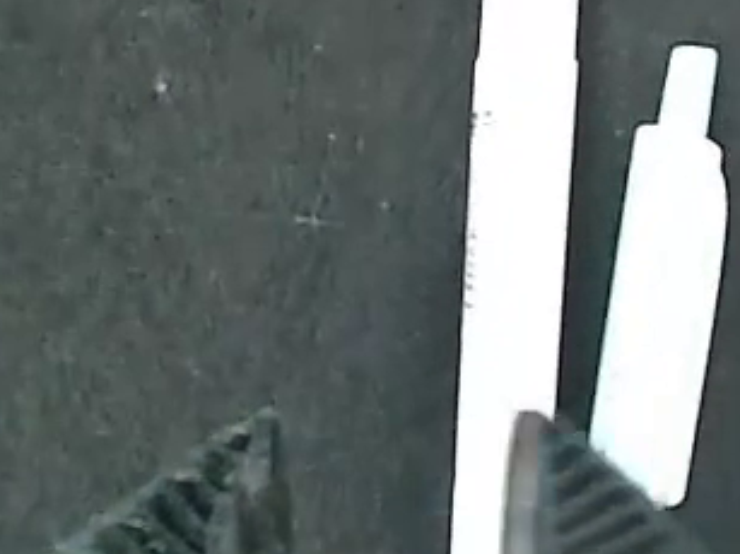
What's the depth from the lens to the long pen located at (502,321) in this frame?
about 5.5 inches
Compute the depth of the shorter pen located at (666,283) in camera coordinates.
about 5.5 inches
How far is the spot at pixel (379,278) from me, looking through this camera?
about 5.8 inches
